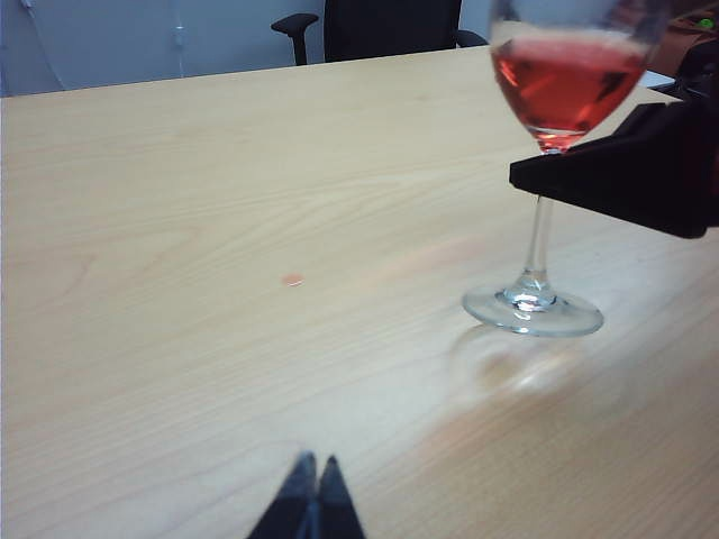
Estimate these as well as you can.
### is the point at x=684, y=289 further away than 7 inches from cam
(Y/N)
Y

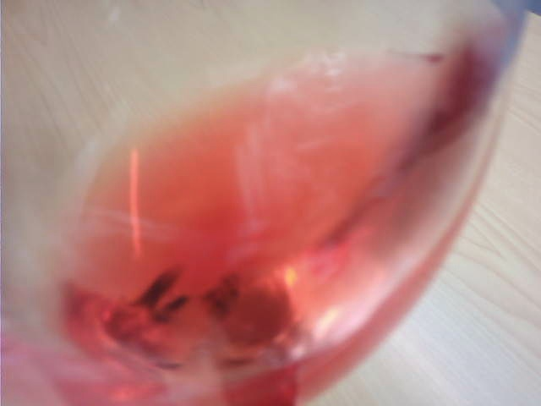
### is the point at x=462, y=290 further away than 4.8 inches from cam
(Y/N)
Y

